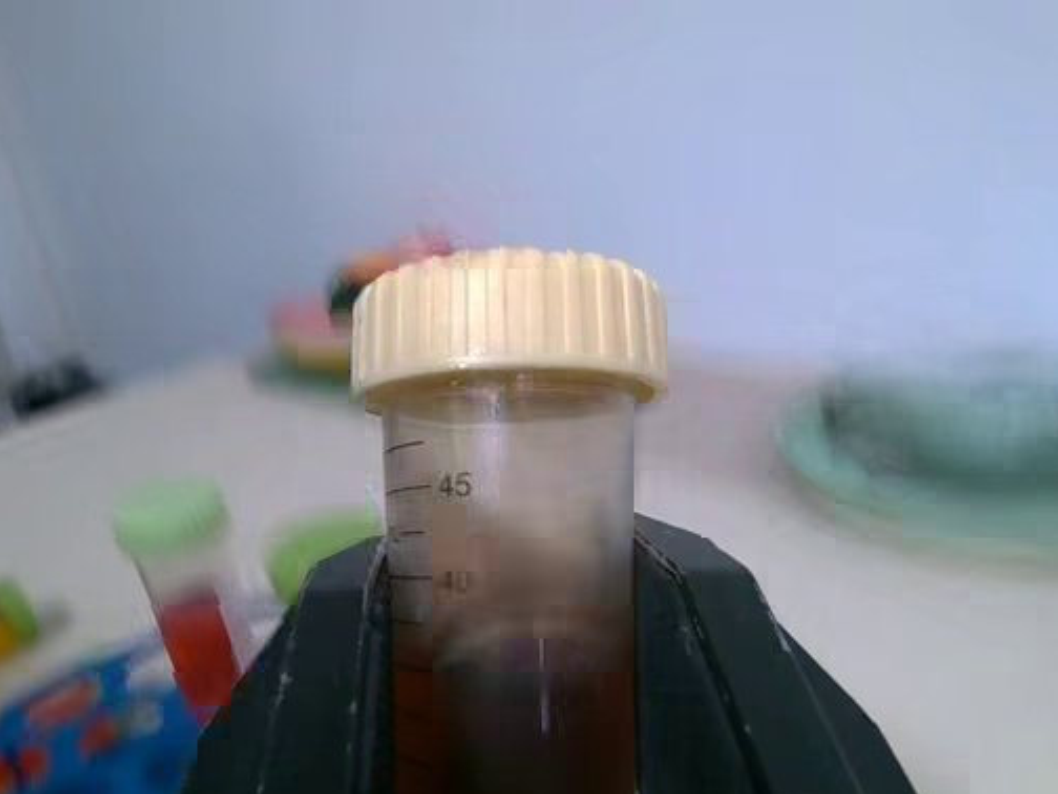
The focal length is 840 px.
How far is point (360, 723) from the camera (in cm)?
6.4
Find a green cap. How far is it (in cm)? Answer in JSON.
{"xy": [168, 515], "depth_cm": 25.1}
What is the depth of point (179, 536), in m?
0.250
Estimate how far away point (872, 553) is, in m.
0.394
